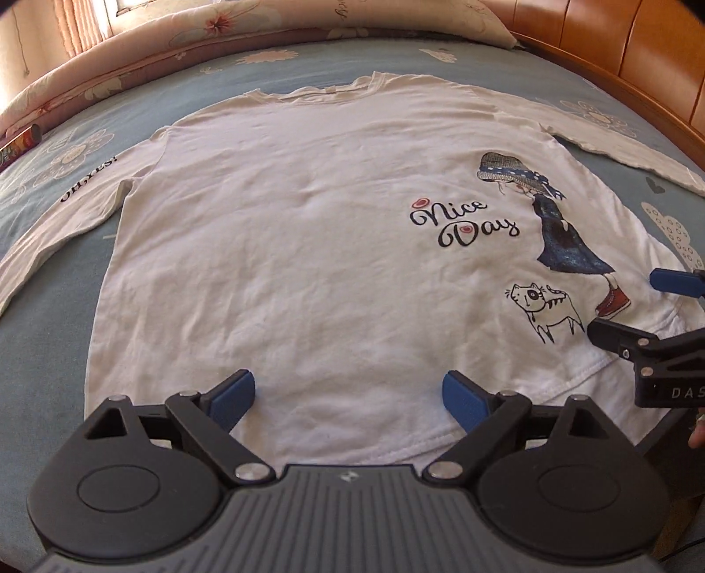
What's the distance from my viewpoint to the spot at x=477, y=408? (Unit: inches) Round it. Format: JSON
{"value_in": 4}
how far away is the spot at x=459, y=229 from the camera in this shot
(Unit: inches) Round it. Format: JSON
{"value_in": 8}
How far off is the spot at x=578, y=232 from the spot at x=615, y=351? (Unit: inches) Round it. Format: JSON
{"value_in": 5}
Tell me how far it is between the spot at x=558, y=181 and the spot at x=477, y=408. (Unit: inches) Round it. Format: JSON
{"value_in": 10}
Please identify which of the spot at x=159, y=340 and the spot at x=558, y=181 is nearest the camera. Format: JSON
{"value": "spot at x=159, y=340"}
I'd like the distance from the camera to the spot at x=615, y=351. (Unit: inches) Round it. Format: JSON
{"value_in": 6}
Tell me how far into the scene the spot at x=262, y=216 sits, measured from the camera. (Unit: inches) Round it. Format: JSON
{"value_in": 9}
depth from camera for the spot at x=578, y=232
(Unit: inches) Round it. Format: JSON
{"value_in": 8}
